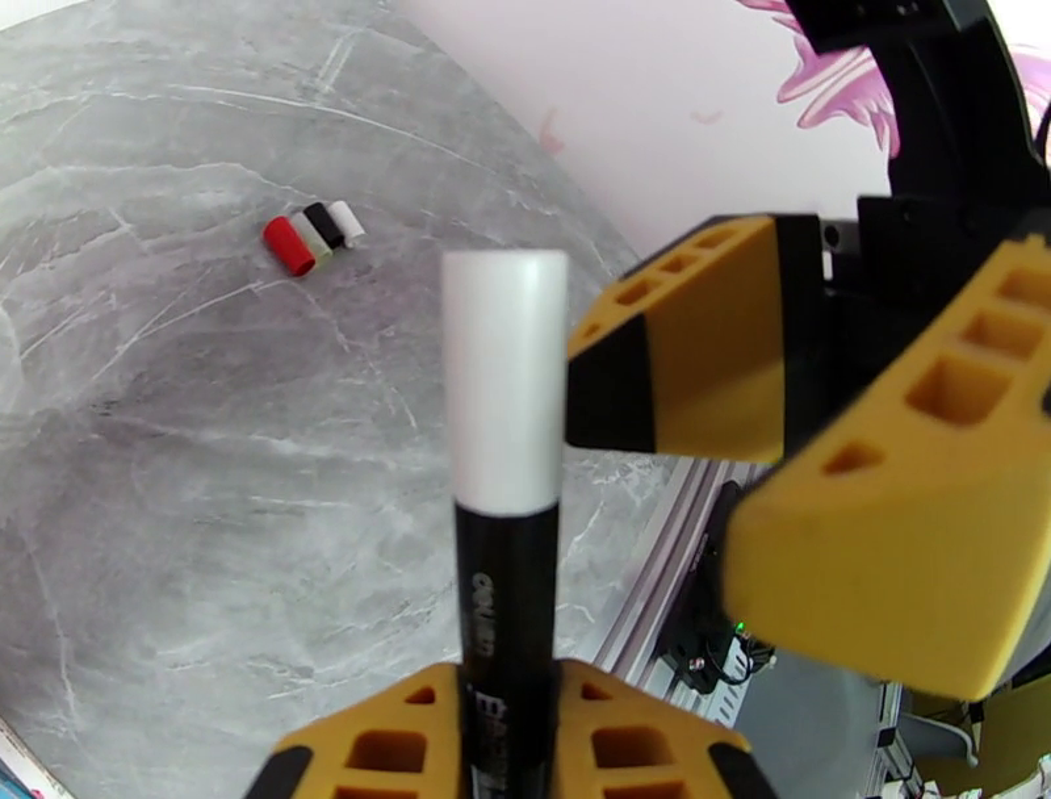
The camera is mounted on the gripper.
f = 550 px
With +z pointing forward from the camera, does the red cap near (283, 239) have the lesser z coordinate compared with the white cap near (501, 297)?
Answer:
no
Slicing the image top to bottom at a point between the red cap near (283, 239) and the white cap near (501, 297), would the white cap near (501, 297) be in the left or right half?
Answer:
right
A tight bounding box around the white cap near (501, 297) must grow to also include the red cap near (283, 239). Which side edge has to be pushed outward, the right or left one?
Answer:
left
